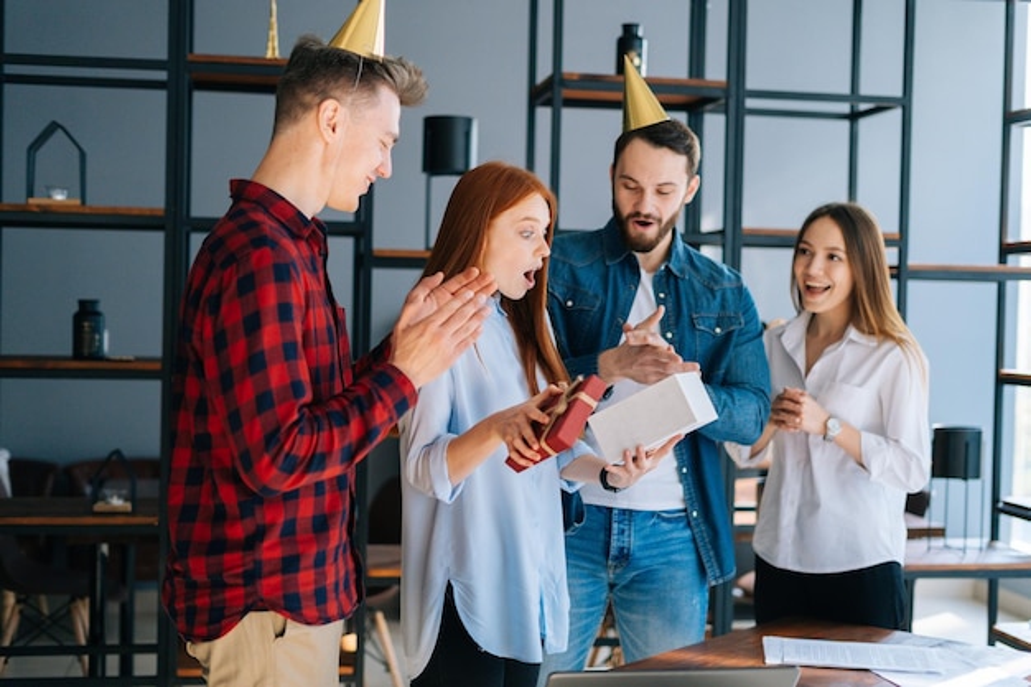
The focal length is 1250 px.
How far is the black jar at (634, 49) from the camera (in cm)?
411.3
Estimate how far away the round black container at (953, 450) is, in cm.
424.2
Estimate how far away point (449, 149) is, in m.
4.227
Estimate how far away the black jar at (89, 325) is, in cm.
374.8
